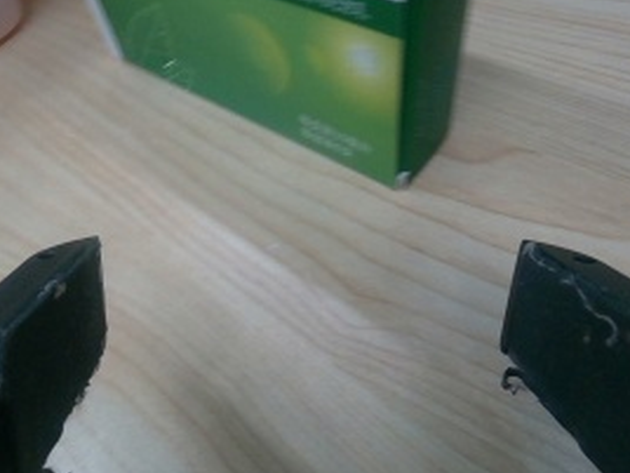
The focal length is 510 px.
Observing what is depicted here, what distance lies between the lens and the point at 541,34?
0.19 meters

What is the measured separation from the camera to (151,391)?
0.400ft

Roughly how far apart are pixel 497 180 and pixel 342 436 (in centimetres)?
8.4

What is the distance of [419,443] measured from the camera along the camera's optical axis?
11.2cm

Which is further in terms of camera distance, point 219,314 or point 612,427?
point 219,314

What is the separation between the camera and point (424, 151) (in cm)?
15.0

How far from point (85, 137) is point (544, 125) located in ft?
0.50

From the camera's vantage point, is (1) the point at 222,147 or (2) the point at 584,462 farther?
(1) the point at 222,147

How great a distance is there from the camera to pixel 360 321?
12.9cm

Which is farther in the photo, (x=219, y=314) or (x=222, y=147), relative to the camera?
(x=222, y=147)

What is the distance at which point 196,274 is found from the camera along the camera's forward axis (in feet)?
0.46

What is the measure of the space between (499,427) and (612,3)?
6.29 inches

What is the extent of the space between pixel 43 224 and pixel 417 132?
11.9 centimetres

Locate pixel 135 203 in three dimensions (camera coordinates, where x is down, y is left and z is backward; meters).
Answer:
(-0.011, 0.058, -0.159)

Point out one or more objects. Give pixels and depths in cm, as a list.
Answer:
- carton (285, 43): 13.6 cm

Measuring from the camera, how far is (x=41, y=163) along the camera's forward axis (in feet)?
0.57

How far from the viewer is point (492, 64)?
0.593 feet

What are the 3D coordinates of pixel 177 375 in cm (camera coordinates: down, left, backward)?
(3.5, 3.4, -12.4)
